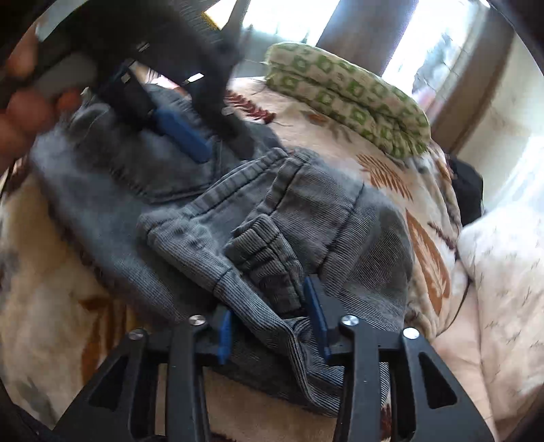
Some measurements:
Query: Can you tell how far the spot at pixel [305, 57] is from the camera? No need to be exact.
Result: 0.35 meters, roughly.
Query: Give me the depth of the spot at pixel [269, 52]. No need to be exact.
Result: Looks like 0.37 meters.
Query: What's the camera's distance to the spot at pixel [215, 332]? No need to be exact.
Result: That's 0.07 meters.
